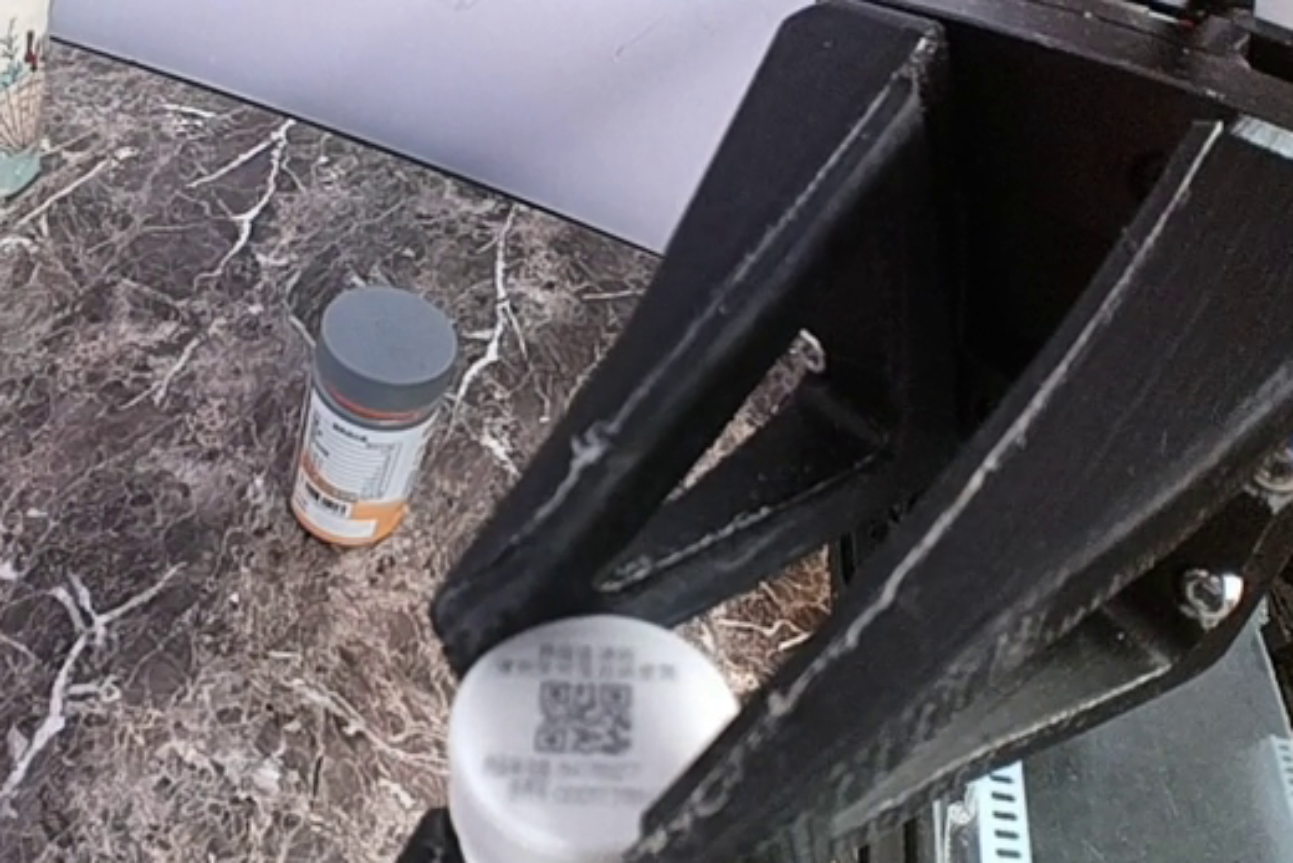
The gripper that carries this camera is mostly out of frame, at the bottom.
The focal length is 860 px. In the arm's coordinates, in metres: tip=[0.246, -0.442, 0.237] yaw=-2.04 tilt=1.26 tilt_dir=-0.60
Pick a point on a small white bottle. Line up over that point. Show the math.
Small white bottle: at (580, 717)
Going straight down, the gripper lands at: (588, 839)
Error right in the picture ≈ -0.012 m
Error up in the picture ≈ 0.002 m
Picture right, in the arm's axes = (cos(yaw), sin(yaw)) = (cos(-2.04), sin(-2.04)) = (-0.452, -0.892)
Picture up, in the arm's axes = (-sin(yaw), cos(yaw)) = (0.892, -0.452)
Move = error right · picture right + error up · picture up = -0.012 · (-0.452, -0.892) + 0.002 · (0.892, -0.452) = (0.007, 0.010) m
Target = tip + move = (0.246, -0.442) + (0.007, 0.010) = (0.253, -0.432) m
Distance to move = √(0.007² + 0.010²) = 0.012 m
Lined up before the move (within 0.02 m)? 0.012 < 0.02, so yes
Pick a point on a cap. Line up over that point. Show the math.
Cap: at (386, 346)
Going straight down, the gripper lands at: (588, 839)
Error right in the picture ≈ -0.031 m
Error up in the picture ≈ 0.200 m
Picture right, in the arm's axes = (cos(yaw), sin(yaw)) = (cos(-2.04), sin(-2.04)) = (-0.452, -0.892)
Picture up, in the arm's axes = (-sin(yaw), cos(yaw)) = (0.892, -0.452)
Move = error right · picture right + error up · picture up = -0.031 · (-0.452, -0.892) + 0.200 · (0.892, -0.452) = (0.192, -0.063) m
Target = tip + move = (0.246, -0.442) + (0.192, -0.063) = (0.438, -0.505) m
Distance to move = √(0.192² + (-0.063)²) = 0.202 m
Lined up before the move (within 0.02 m)? 0.202 ≥ 0.02, so no
